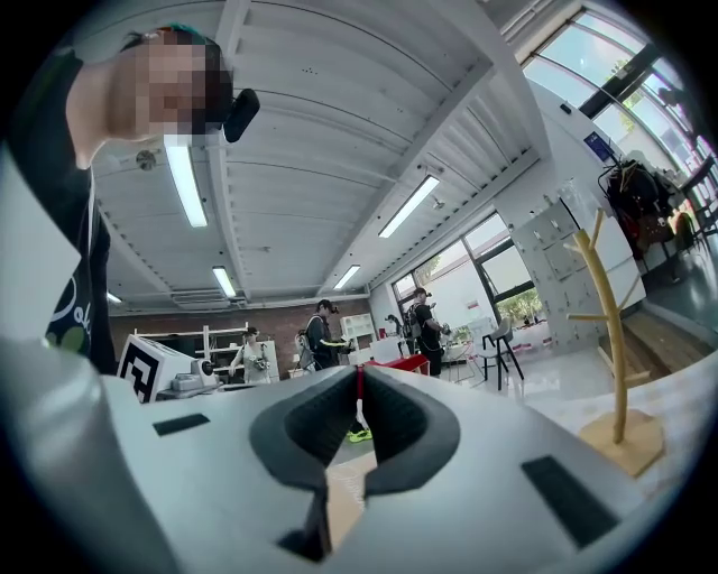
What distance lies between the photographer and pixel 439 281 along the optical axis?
4007mm

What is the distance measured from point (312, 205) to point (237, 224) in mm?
1137

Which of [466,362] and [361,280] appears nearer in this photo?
[466,362]

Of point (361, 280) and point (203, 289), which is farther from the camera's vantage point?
point (361, 280)

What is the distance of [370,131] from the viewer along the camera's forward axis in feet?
4.647

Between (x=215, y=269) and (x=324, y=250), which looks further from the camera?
(x=324, y=250)

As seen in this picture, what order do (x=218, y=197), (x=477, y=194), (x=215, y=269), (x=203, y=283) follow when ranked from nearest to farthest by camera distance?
(x=218, y=197) < (x=215, y=269) < (x=477, y=194) < (x=203, y=283)

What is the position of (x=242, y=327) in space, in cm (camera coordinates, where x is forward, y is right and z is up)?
(393.4, -305.9, -117.5)

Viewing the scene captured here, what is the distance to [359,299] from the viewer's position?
225.61 inches

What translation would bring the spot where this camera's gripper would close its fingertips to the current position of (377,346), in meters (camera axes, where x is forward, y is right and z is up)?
(1.704, 0.226, -0.650)

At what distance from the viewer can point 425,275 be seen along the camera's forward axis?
435.5 centimetres

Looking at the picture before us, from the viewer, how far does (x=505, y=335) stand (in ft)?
5.280

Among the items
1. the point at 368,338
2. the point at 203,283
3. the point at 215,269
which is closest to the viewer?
the point at 215,269

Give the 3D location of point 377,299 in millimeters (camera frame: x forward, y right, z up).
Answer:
(5311, 623, -507)

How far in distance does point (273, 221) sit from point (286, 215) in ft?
0.761

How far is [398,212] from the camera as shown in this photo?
2203 mm

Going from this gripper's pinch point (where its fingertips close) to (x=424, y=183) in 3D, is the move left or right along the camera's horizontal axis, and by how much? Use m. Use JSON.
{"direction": "right", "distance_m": 0.806}

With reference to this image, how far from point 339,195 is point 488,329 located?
3207 mm

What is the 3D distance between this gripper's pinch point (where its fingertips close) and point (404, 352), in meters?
1.912

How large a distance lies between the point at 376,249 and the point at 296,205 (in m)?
2.143

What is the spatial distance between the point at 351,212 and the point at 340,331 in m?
3.430

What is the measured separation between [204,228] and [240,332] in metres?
2.824

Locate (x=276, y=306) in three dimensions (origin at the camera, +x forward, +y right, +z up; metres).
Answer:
(4.438, -2.266, -0.635)

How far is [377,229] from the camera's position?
3.109 meters

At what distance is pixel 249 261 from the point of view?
2951 millimetres

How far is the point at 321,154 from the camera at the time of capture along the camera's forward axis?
1.548 metres

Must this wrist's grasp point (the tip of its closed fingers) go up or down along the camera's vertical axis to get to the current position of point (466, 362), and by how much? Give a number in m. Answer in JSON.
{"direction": "down", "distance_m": 1.545}
